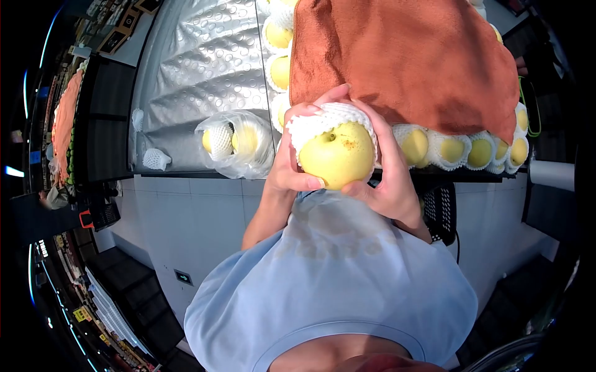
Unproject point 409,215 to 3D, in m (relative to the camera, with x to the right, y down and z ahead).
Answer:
(0.148, 0.050, 0.223)

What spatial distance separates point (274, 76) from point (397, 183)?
0.30m

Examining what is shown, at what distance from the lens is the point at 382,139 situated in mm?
181

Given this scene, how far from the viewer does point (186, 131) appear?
53.4cm

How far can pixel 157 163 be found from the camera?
1.749 feet

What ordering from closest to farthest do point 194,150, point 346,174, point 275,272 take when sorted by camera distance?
point 346,174 → point 275,272 → point 194,150

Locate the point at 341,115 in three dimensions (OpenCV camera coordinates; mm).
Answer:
(38, -58, 166)

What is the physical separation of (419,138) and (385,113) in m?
0.09

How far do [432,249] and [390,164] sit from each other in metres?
0.18

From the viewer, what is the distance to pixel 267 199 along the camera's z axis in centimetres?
29.7

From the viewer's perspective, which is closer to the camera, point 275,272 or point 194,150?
point 275,272

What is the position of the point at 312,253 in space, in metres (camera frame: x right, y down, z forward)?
(0.016, 0.094, 0.226)

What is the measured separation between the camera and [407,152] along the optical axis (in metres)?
0.30

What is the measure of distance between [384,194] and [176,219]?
98.18 inches

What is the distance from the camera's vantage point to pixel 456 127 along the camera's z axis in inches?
10.18

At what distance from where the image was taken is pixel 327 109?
17.5 cm

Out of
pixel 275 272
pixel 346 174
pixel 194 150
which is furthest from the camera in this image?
pixel 194 150

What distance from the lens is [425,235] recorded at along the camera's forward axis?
0.29m

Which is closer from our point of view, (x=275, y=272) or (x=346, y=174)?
(x=346, y=174)

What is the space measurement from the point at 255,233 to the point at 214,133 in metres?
0.27

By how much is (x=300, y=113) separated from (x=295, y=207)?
0.874 feet

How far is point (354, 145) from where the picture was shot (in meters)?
0.17
